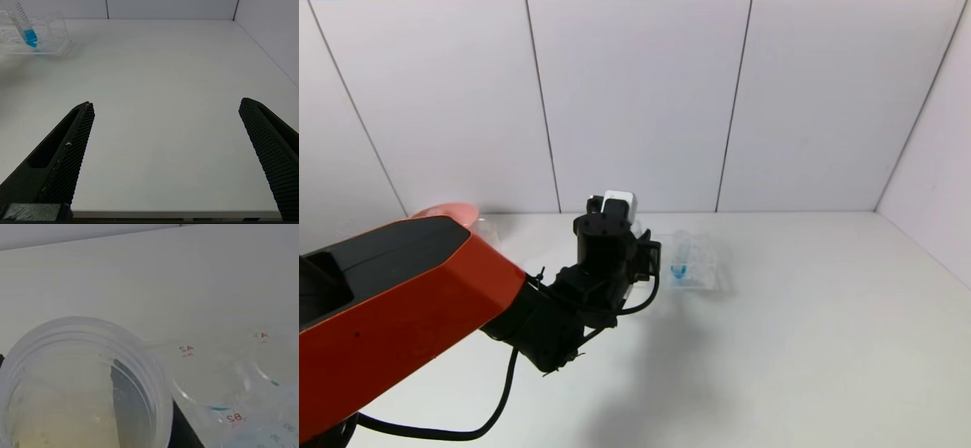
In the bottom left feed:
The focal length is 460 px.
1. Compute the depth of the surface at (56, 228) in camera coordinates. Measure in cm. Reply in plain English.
36.0 centimeters, roughly.
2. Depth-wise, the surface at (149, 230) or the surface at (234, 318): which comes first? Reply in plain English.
It looks like the surface at (234, 318) is nearer.
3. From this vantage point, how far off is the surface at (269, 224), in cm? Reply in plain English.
Maybe 44.8 centimeters.
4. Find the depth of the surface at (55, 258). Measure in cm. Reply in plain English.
It's roughly 35.5 centimeters from the lens.
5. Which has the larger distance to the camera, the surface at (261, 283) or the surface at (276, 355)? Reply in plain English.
It would be the surface at (261, 283).
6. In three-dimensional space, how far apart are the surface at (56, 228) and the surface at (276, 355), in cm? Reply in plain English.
My estimate is 18.1 centimeters.
